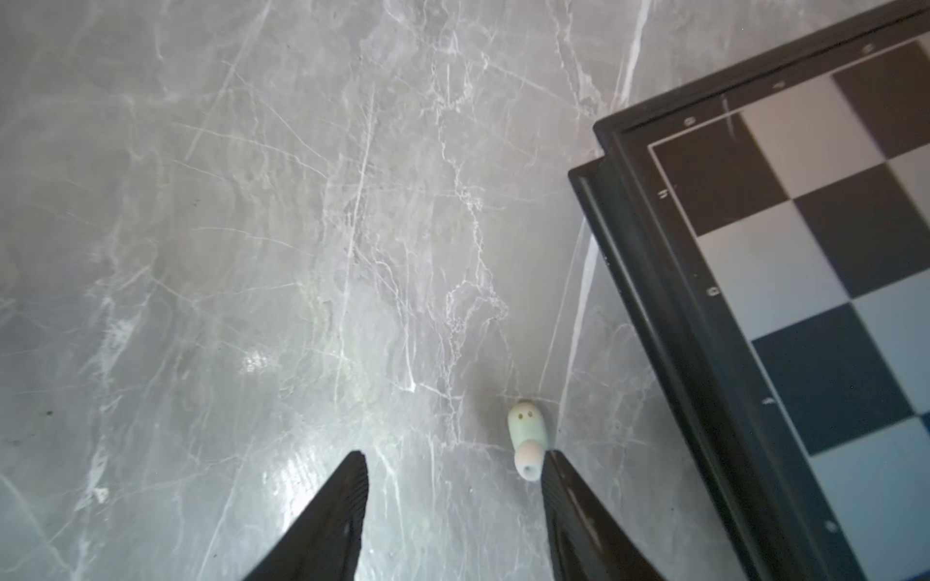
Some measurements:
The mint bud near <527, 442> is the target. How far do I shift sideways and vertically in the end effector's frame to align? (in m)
Right by 0.030 m, then down by 0.024 m
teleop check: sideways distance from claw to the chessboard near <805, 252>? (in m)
Right by 0.121 m
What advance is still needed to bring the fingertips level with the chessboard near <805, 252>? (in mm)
40 mm
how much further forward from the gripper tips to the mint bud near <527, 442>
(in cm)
2.6 cm
